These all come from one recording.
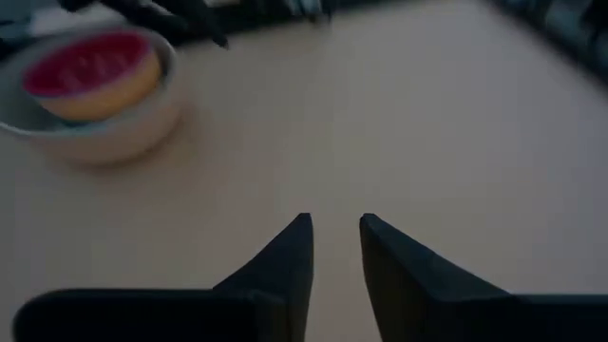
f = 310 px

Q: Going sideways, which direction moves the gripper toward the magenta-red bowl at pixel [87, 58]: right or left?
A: left
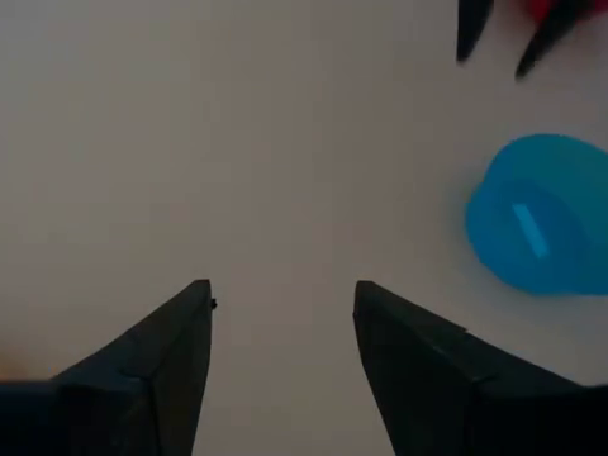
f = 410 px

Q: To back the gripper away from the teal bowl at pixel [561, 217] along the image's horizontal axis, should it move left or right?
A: left
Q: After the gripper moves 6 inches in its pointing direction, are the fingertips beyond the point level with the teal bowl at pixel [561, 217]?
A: nope
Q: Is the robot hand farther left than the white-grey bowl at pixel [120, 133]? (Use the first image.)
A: nope
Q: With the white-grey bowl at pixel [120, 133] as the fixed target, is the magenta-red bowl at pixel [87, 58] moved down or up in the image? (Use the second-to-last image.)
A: down
